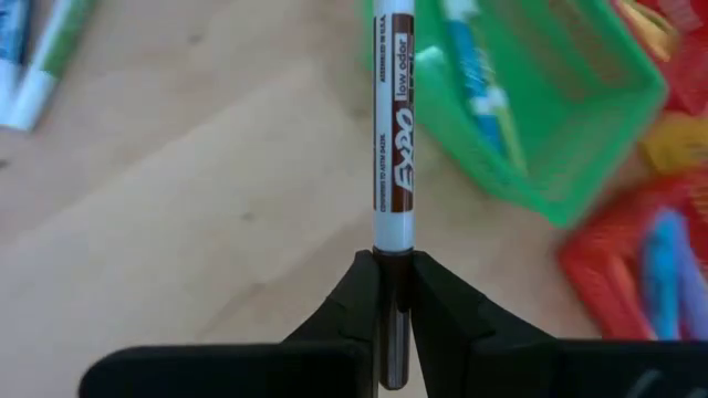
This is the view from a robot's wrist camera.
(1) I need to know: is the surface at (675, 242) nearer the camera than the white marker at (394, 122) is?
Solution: no
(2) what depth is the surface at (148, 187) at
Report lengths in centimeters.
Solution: about 17.6 centimeters
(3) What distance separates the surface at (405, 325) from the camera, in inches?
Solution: about 3.7 inches
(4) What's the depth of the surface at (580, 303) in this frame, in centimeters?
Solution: about 25.5 centimeters
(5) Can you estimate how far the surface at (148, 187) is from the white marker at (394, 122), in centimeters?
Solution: about 14.6 centimeters
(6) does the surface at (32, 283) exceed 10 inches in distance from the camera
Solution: no
